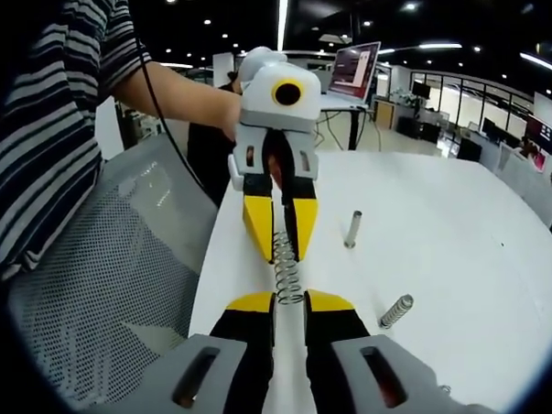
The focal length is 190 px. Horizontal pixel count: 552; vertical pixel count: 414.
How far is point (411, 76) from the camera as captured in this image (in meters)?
3.824

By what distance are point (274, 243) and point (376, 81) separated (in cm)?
608.4

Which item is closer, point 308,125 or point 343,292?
point 308,125

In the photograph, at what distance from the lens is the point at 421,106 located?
3497 millimetres

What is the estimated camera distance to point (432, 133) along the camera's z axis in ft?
11.699

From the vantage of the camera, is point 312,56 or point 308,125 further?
point 312,56

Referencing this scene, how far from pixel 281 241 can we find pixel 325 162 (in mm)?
417

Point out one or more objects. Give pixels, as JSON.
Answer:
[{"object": "mesh chair seat", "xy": [93, 294]}]

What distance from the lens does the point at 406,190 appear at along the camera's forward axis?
37.5 cm

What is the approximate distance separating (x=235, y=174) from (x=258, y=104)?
67 mm

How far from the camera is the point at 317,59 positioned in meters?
4.567

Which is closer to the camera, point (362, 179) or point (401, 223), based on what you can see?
point (401, 223)

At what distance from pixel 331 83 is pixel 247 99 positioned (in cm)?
79.4

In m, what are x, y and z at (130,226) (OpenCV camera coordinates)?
(-0.177, 0.023, 0.186)

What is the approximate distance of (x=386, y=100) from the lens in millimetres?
4149

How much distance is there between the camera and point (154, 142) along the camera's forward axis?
0.241 metres

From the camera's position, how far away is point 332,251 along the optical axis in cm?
25.3

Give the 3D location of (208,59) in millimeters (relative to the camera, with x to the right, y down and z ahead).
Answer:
(-2172, -4602, 4478)
